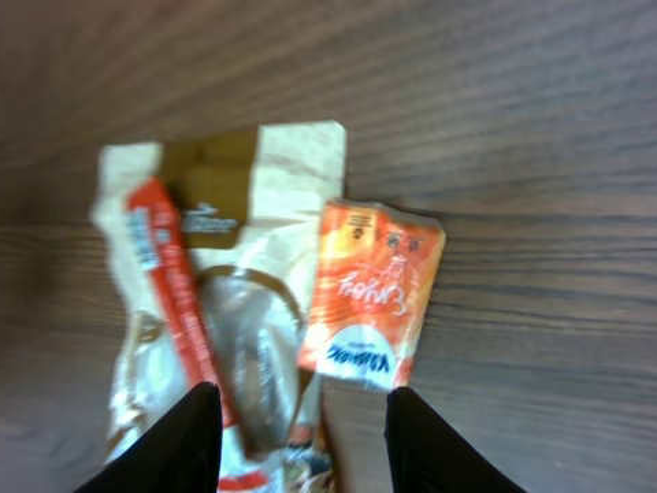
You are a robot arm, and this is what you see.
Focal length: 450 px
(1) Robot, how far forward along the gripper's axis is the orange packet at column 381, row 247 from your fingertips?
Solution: Approximately 0.089 m.
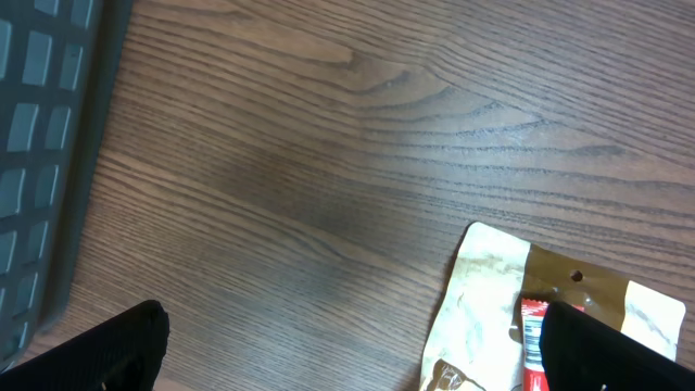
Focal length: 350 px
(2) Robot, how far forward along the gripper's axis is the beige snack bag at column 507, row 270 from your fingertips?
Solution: Approximately 0.123 m.
